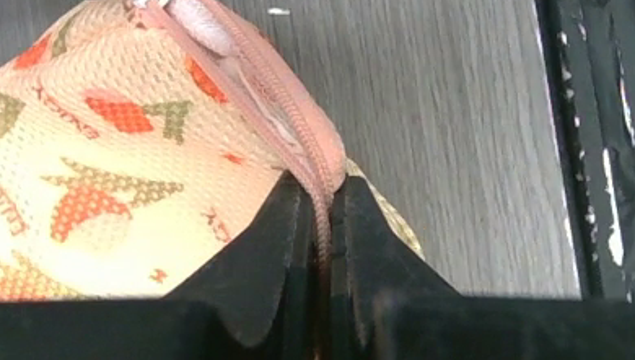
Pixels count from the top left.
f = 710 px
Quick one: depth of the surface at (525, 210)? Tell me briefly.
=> I'd estimate 26.0 cm.
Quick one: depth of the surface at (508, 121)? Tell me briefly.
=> I'd estimate 25.8 cm.
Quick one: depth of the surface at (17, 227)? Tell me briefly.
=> I'd estimate 18.5 cm.
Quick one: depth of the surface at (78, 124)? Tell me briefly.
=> I'd estimate 17.1 cm.
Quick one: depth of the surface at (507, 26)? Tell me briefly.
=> I'd estimate 25.6 cm.
